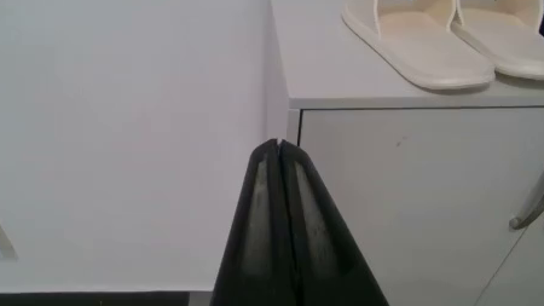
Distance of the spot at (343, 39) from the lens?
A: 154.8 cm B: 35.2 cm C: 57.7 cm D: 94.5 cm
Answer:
B
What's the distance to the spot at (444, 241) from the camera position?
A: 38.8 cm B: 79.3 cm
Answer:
A
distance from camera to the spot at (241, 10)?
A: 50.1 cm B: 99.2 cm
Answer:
A
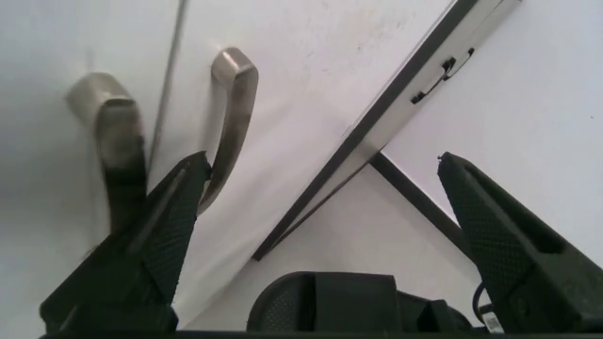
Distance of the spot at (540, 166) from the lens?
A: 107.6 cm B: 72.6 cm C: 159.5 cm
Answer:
A
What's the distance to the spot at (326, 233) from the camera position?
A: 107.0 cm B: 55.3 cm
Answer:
A
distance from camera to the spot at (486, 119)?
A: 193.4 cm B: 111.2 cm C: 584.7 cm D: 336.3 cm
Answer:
B
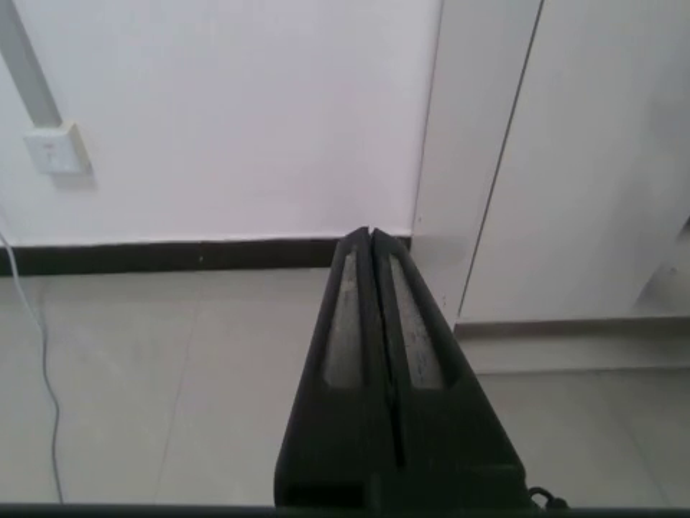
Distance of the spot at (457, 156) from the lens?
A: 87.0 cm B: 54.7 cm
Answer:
B
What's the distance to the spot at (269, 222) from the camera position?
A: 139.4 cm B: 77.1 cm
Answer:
B
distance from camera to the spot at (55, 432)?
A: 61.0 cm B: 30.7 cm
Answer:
A
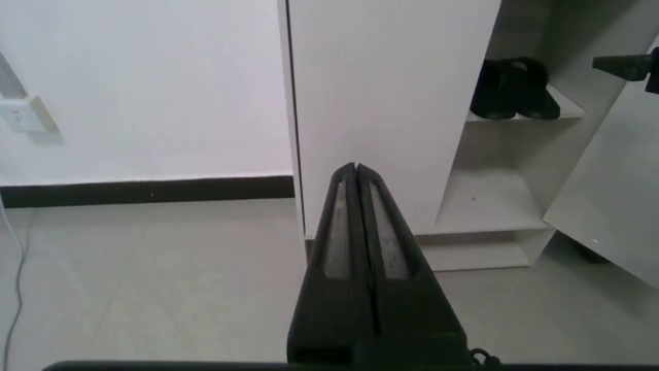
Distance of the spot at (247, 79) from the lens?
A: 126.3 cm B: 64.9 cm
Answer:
B
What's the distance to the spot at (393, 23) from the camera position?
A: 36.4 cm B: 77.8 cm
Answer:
A
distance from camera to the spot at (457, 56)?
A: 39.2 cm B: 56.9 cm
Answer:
A
